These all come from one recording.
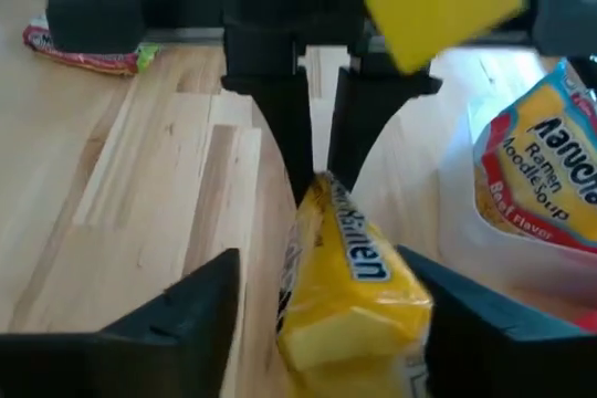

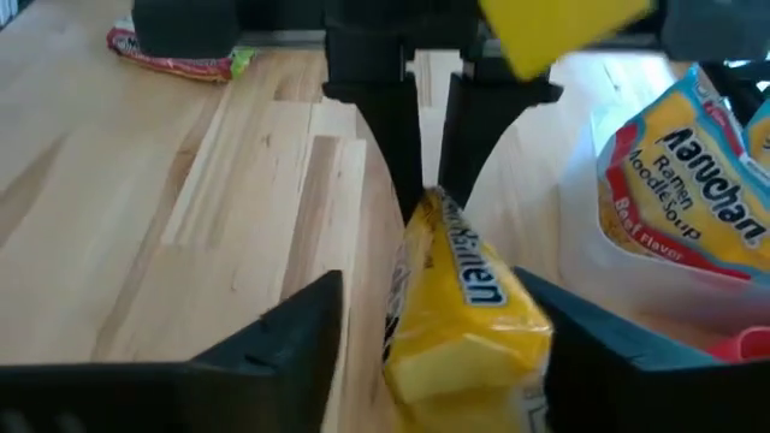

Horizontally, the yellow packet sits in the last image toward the right.
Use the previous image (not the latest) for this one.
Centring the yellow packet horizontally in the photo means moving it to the left.
